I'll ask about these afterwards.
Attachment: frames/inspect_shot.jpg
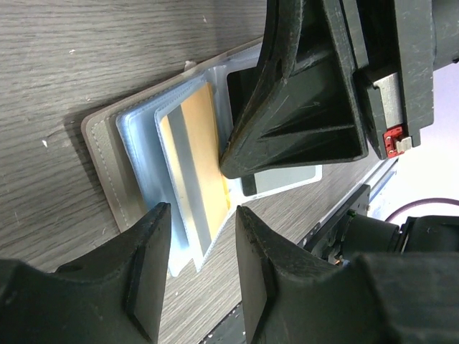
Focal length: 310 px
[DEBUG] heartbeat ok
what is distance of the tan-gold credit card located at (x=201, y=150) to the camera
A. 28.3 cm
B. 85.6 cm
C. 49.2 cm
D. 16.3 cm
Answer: D
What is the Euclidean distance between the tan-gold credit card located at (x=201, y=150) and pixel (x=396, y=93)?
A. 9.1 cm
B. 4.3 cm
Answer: A
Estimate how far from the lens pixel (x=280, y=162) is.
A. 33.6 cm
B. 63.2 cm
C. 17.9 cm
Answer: C
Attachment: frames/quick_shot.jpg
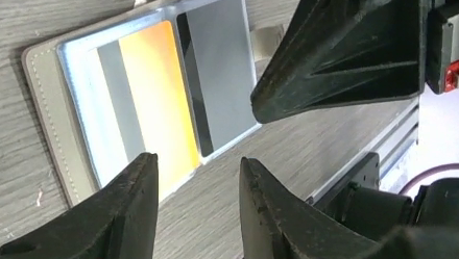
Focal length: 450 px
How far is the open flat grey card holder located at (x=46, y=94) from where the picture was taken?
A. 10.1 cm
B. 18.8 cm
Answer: B
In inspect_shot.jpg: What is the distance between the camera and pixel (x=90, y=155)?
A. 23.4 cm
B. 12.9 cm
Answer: B
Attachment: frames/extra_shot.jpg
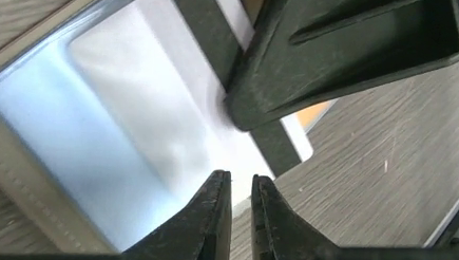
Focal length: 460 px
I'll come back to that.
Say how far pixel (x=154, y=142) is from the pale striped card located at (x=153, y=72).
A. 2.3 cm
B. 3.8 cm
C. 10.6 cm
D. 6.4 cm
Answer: A
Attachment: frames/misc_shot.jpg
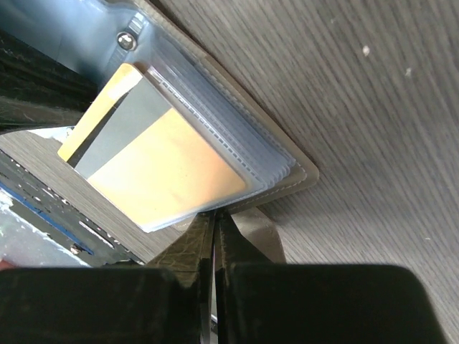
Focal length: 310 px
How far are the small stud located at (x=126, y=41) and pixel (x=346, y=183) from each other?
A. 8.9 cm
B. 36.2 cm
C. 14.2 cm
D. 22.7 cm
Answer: A
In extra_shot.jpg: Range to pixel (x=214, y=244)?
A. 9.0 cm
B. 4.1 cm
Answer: A
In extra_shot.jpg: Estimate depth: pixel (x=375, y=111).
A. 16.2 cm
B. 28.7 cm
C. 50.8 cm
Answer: B
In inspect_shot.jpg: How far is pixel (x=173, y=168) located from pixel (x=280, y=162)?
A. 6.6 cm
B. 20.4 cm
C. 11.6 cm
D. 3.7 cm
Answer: A
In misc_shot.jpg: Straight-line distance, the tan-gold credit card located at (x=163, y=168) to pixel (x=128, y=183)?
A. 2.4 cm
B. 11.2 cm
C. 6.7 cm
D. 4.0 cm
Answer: A
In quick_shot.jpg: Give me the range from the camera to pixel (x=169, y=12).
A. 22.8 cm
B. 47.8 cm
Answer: A
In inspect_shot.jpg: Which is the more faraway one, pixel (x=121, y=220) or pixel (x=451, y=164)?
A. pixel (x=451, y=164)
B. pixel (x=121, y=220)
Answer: A
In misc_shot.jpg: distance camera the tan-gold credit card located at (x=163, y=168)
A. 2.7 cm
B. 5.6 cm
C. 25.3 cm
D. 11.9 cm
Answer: D
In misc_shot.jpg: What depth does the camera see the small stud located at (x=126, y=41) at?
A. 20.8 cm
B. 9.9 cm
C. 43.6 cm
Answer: B
